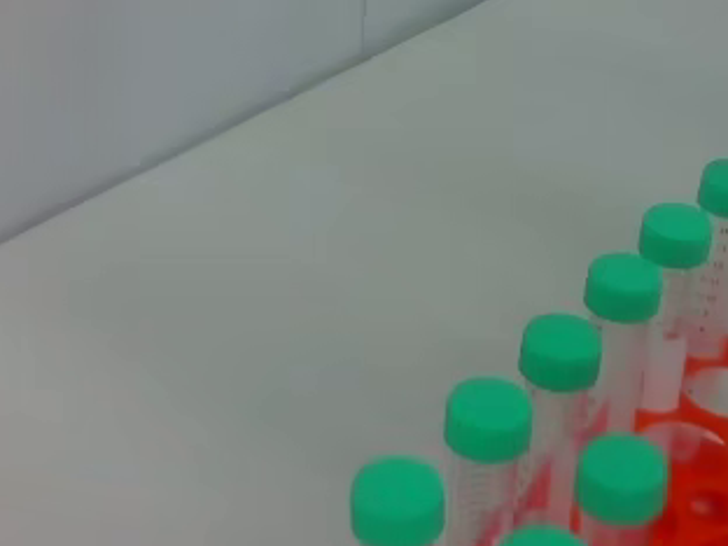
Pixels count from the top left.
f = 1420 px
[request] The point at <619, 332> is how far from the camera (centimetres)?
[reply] The point at <619, 332> sits about 39 centimetres away.
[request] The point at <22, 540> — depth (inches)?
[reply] Its depth is about 19 inches.
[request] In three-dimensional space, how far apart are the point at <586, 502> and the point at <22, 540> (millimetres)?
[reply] 221 millimetres or so.
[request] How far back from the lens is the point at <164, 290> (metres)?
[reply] That's 0.60 metres.
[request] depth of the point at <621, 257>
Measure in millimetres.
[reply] I'd estimate 398 millimetres.
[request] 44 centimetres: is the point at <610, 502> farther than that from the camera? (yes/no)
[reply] No.
